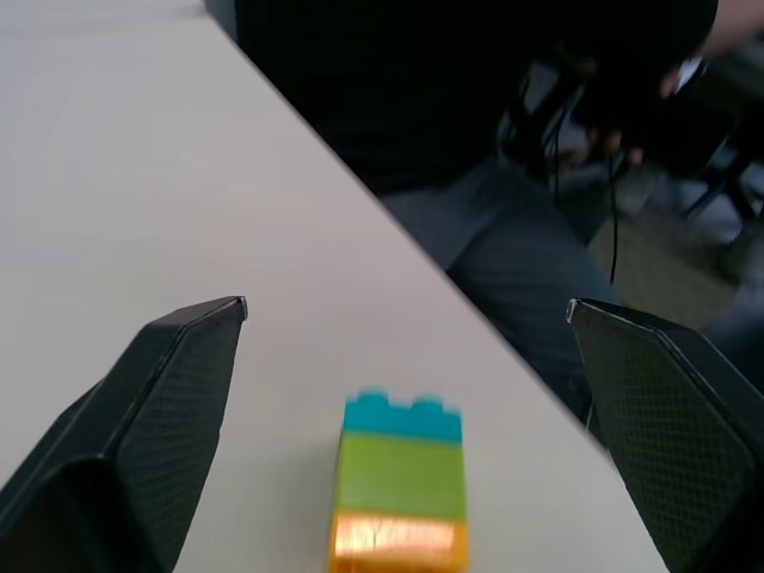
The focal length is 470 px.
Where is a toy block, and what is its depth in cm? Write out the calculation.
Position in the image: (399, 496)
Edge pixels: (338, 470), (463, 482)
Span in the image = √((463 - 338)² + (482 - 470)²) = 126 px
Real span ≈ 3.1 cm
Distance = focal length × real span / span in the image = 470 × 3.1 / 126 = 11.6 cm
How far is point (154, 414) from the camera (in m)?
0.062
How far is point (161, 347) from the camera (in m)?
0.069
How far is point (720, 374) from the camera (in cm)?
6.5
